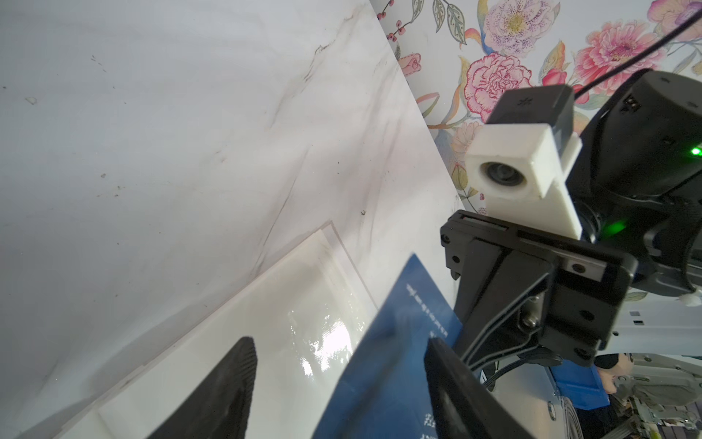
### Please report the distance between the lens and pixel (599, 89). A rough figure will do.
48cm

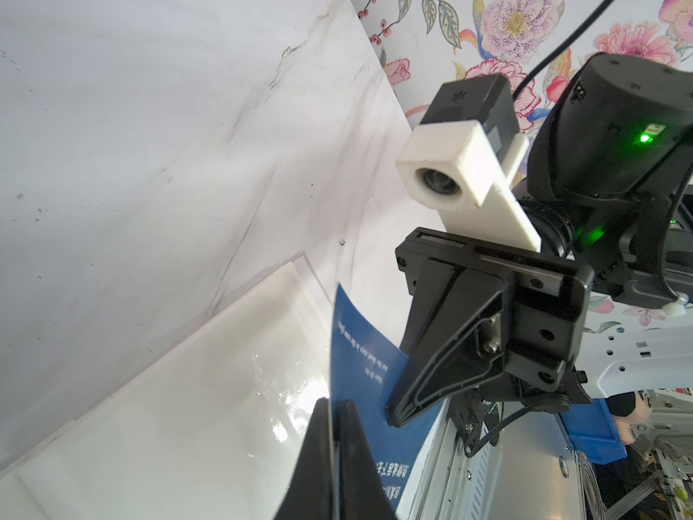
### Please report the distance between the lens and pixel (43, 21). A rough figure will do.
18cm

